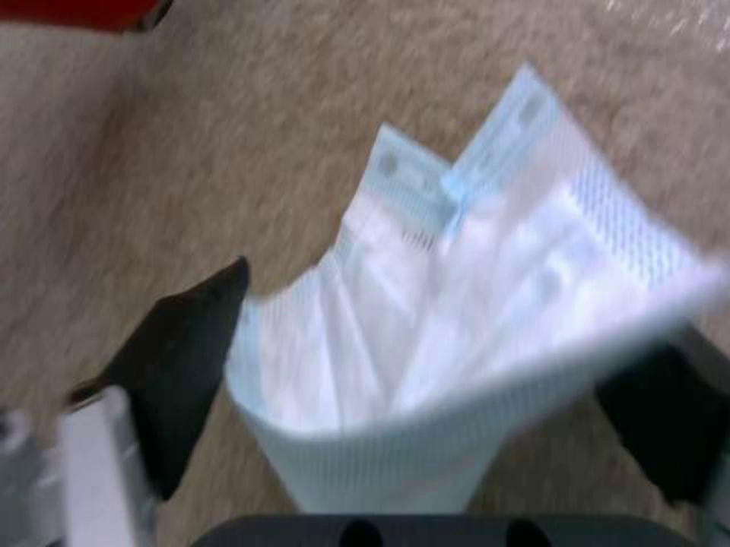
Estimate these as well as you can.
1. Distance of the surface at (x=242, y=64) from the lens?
18.7 centimetres.
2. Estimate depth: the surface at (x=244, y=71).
18.4 centimetres.
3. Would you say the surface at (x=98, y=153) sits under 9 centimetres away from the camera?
No.
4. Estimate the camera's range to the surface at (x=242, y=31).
19.5 centimetres.
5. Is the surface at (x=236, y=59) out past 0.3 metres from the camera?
No.
